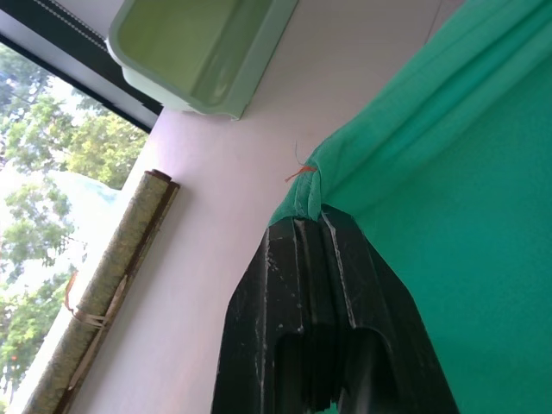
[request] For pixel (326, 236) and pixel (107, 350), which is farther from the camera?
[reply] pixel (107, 350)
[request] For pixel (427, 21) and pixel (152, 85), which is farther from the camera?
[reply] pixel (152, 85)
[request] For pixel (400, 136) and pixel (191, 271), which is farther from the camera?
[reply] pixel (191, 271)
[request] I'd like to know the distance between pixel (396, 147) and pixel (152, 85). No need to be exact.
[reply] approximately 35 centimetres
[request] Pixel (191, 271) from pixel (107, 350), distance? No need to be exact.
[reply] approximately 14 centimetres
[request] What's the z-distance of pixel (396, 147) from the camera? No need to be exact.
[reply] approximately 10 centimetres
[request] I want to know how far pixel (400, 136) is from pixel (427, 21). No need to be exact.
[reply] approximately 24 centimetres
